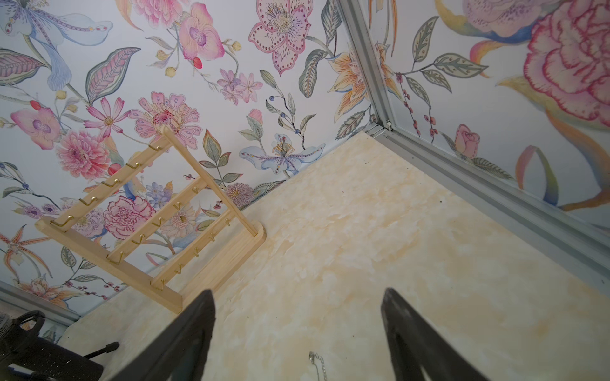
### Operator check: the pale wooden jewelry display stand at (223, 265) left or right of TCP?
left

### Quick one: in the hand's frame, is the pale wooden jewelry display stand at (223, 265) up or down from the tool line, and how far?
277 millimetres down

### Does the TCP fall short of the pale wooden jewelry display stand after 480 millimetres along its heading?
no

